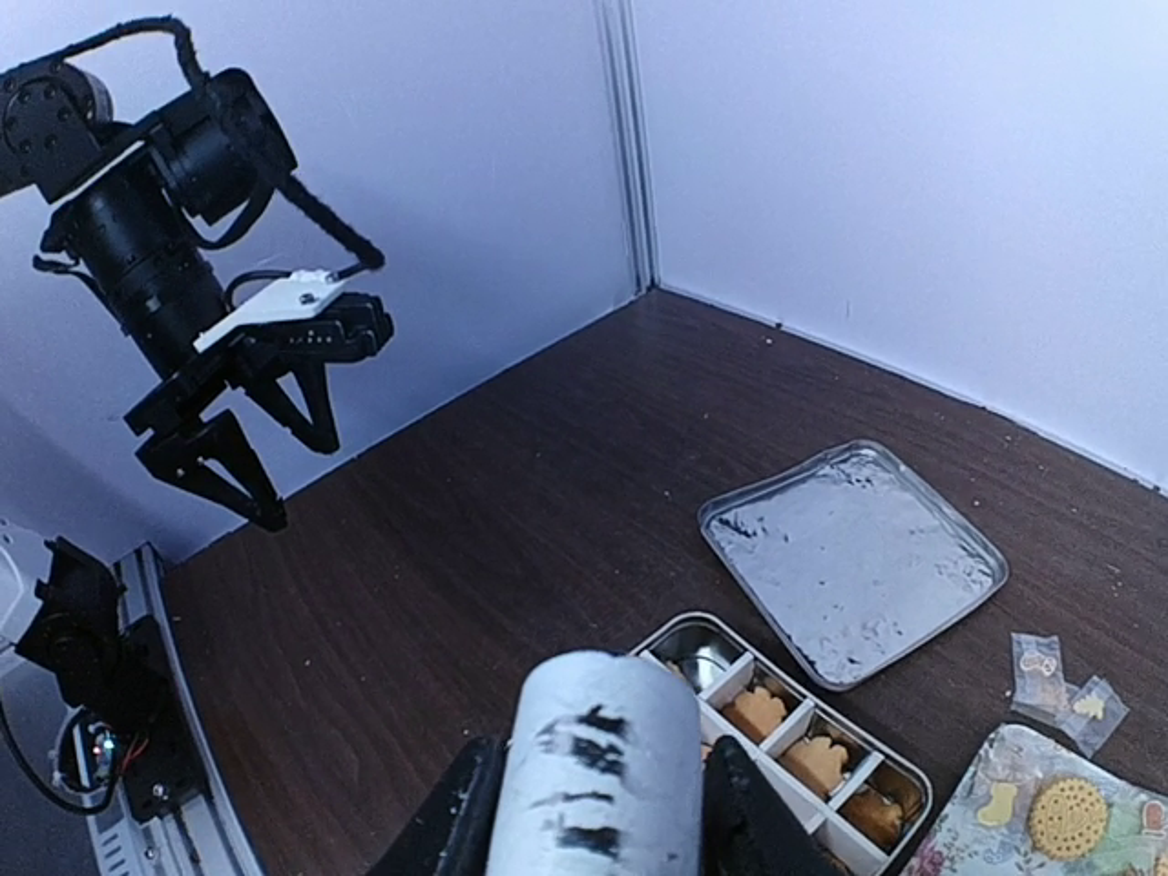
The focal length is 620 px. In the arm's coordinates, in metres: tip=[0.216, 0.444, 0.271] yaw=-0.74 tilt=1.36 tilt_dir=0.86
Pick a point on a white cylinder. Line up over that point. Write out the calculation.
White cylinder: pixel (603, 730)
Going straight down, the gripper lands at: (603, 764)
Offset right in the picture: about 0.004 m
Offset up in the picture: about -0.011 m (measured in the arm's xy plane; from this camera angle, the point appears above the landing spot)
Picture right, in the arm's axes = (cos(yaw), sin(yaw)) = (cos(-0.74), sin(-0.74)) = (0.738, -0.674)
Picture up, in the arm's axes = (-sin(yaw), cos(yaw)) = (0.674, 0.738)
Move = offset right * picture right + offset up * picture up = 0.004 * (0.738, -0.674) + (-0.011) * (0.674, 0.738) = (-0.004, -0.011) m
Target = tip + move = (0.216, 0.444) + (-0.004, -0.011) = (0.212, 0.433) m
Distance to move = sqrt((-0.004)^2 + (-0.011)^2) = 0.012 m
Lined up to begin with (within 0.02 m)? 0.012 < 0.02, so yes
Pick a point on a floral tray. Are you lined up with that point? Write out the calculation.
Floral tray: pixel (968, 831)
Going straight down, the gripper lands at: (603, 764)
Offset right in the picture: about 0.170 m
Offset up in the picture: about 0.032 m (measured in the arm's xy plane; from this camera angle, the point appears below the landing spot)
Picture right, in the arm's axes = (cos(yaw), sin(yaw)) = (cos(-0.74), sin(-0.74)) = (0.738, -0.674)
Picture up, in the arm's axes = (-sin(yaw), cos(yaw)) = (0.674, 0.738)
Move = offset right * picture right + offset up * picture up = 0.170 * (0.738, -0.674) + 0.032 * (0.674, 0.738) = (0.147, -0.091) m
Target = tip + move = (0.216, 0.444) + (0.147, -0.091) = (0.363, 0.353) m
Distance to move = sqrt(0.147^2 + (-0.091)^2) = 0.173 m
Lined up (within 0.02 m)? 0.173 >= 0.02, so no
